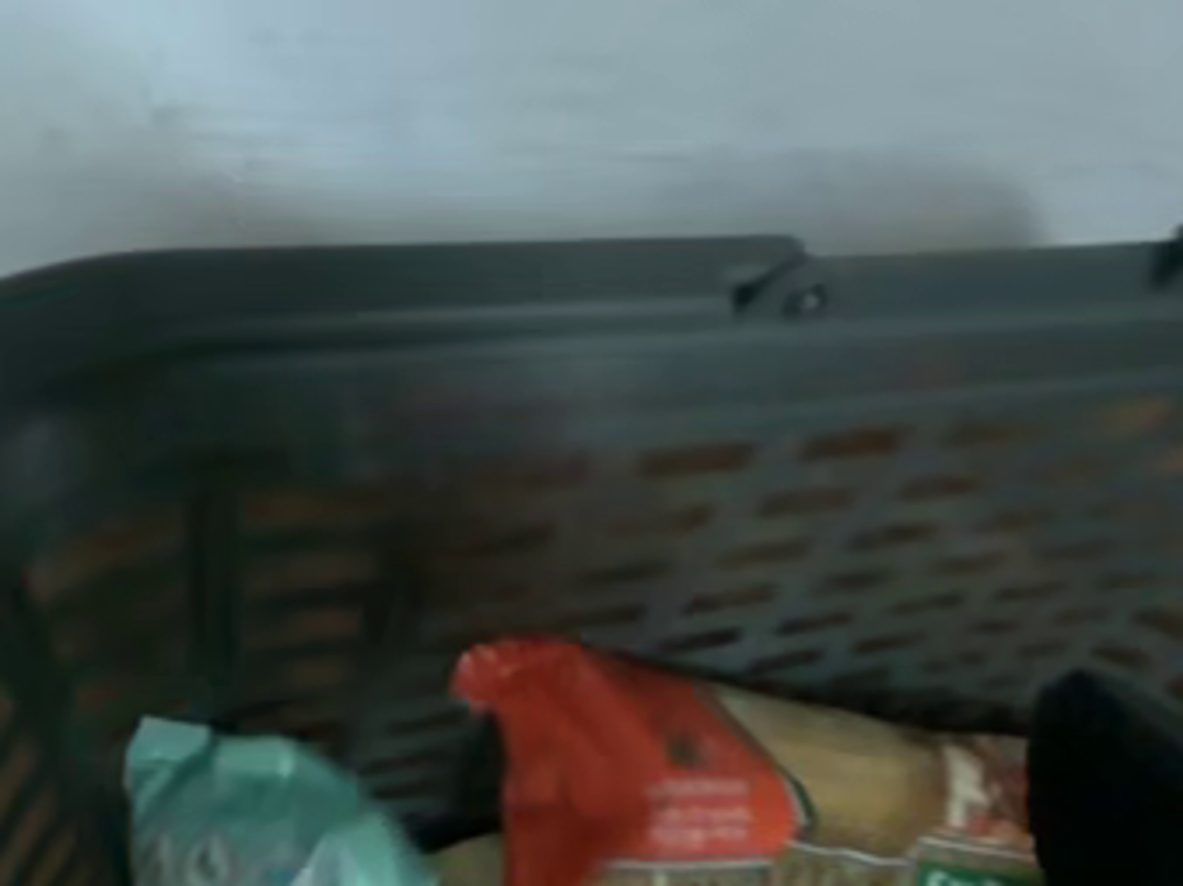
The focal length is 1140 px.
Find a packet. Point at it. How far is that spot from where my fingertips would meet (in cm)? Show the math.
Where the fingertips would meet: pixel (467, 727), depth ≈ 9.5 cm
Packet: pixel (278, 866), depth ≈ 23.5 cm
Forward = object depth - fingertip depth = 23.5 - 9.5 = 14.0 cm
Right of the fingertips ≈ -4.1 cm
Down from the fingertips ≈ 7.9 cm
Straight-line distance = sqrt(forward^2 + right^2 + down^2) = sqrt(14.0^2 + (-4.1)^2 + 7.9^2) = 16.6 cm
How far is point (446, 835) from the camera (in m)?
0.32
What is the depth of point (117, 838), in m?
0.25
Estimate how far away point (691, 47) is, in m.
0.38
